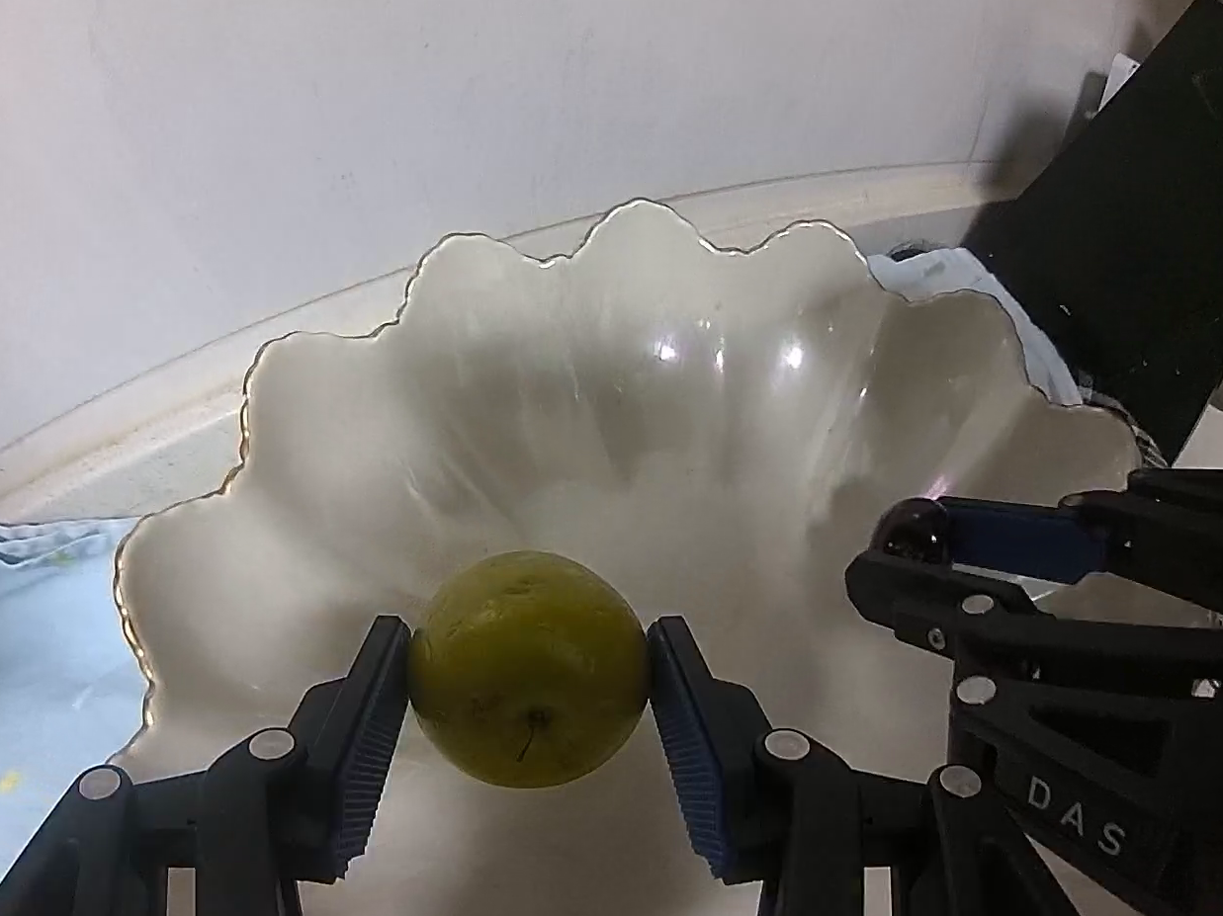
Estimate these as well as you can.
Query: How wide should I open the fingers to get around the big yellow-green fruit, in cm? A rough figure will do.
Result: around 4 cm
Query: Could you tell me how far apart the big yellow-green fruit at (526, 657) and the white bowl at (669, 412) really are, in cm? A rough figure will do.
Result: around 12 cm
